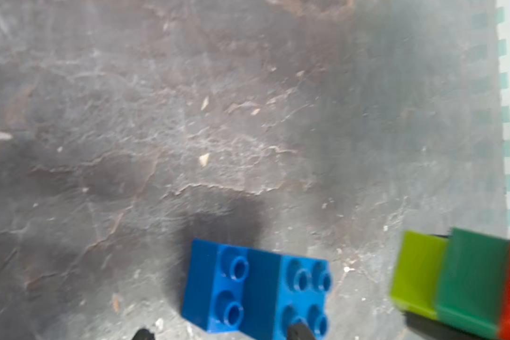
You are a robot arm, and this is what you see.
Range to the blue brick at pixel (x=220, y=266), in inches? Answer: 4.9
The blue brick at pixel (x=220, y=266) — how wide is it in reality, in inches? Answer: 0.9
